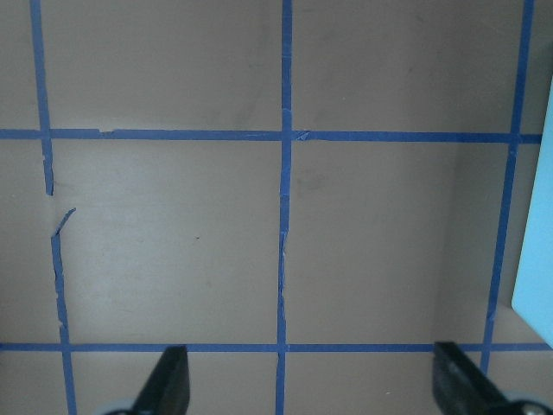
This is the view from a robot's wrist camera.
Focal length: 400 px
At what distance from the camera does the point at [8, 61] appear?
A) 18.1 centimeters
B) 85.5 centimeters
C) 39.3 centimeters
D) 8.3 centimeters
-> C)
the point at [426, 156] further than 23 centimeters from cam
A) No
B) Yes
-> B)
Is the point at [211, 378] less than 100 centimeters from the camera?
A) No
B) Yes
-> B)
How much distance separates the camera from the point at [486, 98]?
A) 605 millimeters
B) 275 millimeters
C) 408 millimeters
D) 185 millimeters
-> C)
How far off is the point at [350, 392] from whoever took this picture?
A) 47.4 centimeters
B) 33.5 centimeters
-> A)
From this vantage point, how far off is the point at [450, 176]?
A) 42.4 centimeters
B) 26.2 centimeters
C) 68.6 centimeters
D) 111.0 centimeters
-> A)
